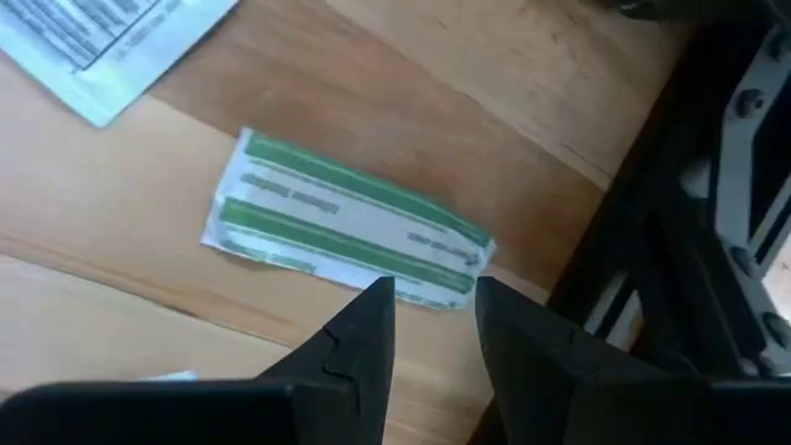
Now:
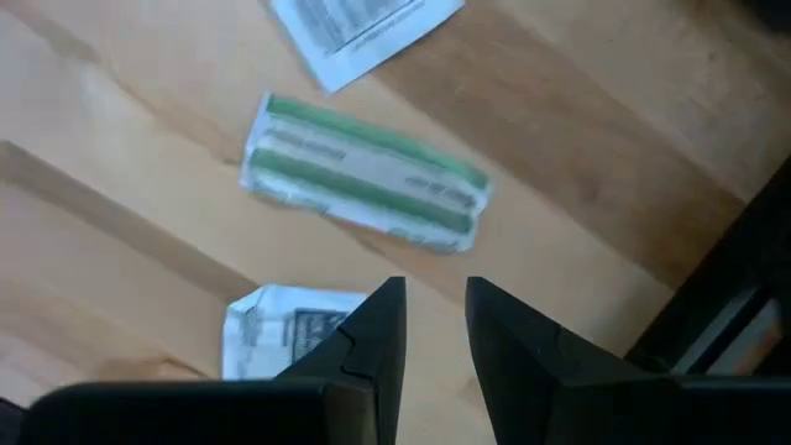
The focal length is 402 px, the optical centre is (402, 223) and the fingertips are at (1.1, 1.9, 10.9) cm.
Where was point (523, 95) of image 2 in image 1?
[351, 97]
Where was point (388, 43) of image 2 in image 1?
[166, 45]
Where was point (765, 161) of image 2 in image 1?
[616, 143]
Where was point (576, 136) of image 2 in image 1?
[421, 139]
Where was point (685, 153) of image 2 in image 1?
[540, 144]
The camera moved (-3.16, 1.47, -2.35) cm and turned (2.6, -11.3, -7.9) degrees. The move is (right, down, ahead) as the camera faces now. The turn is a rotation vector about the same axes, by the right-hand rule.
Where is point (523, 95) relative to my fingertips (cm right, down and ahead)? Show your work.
In image 1: (351, 97)
Lens distortion: small
Without the rotation = (351, 97) rotated by (-2.6, 11.3, 7.9) degrees = (447, 117)
Disparity in x = 447 - 523 = -76 px
Pixels from centre = 447 - 402 = 45 px
Depth = (focal length * move right - pixels from centre * move ahead) / disparity = (402 * (-3.16) - 45 * (-2.35)) / (-76) = (-1270.32 - (-105.75)) / (-76) = -1164.57 / (-76) = 15.3 cm
Right of the camera = (x - centre x) * depth / focal length = (523 - 402) * 15.3 / 402 = 4.6 cm
Down from the camera = (y - centre y) * depth / focal length = (95 - 223) * 15.3 / 402 = -4.9 cm
Offset = (right, down, depth) - fingertips = (4.6, -4.9, 15.3) - (1.1, 1.9, 10.9) = (3.5, -6.8, 4.4) cm
Is that point where the fingertips would close? no
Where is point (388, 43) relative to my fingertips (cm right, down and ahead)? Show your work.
In image 1: (166, 45)
Lens distortion: small
Without the rotation = (166, 45) rotated by (-2.6, 11.3, 7.9) degrees = (288, 57)
Disparity in x = 288 - 388 = -100 px
Pixels from centre = 288 - 402 = -114 px
Depth = (focal length * move right - pixels from centre * move ahead) / disparity = (402 * (-3.16) - (-114) * (-2.35)) / (-100) = (-1270.32 - 267.9) / (-100) = -1538.22 / (-100) = 15.4 cm
Right of the camera = (x - centre x) * depth / focal length = (388 - 402) * 15.4 / 402 = -0.5 cm
Down from the camera = (y - centre y) * depth / focal length = (43 - 223) * 15.4 / 402 = -6.9 cm
Offset = (right, down, depth) - fingertips = (-0.5, -6.9, 15.4) - (1.1, 1.9, 10.9) = (-1.6, -8.8, 4.5) cm
Is that point where the fingertips would close? no
